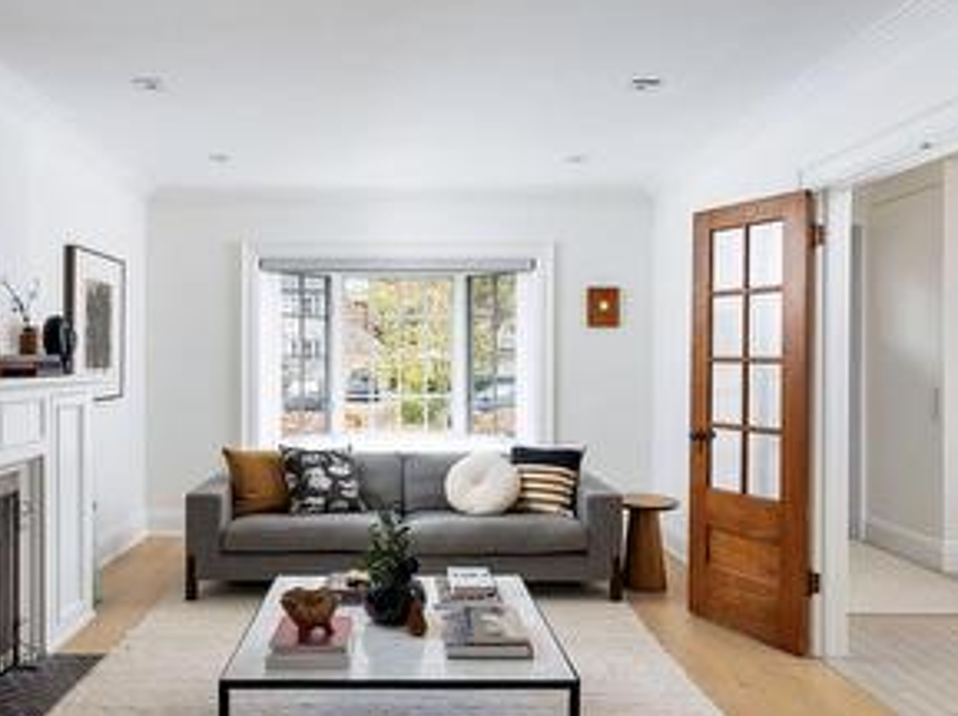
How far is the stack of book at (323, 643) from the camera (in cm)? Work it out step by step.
Opposite edges: (271, 642), (353, 641)
Real span ≈ 25.4 cm
Span in pixels = sqrt((353 - 271)^2 + (642 - 641)^2) = 82 px
Focal length ≈ 820 px
Distance from the camera = focal length * real span / span in pixels = 820 * 25.4 / 82 = 254.0 cm
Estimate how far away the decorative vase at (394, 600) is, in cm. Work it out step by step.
Opposite edges: (411, 559), (411, 631)
Real span ≈ 25.0 cm
Span in pixels = 631 - 559 = 72 px
Distance from the camera = focal length * real span / span in pixels = 820 * 25.0 / 72 = 284.7 cm
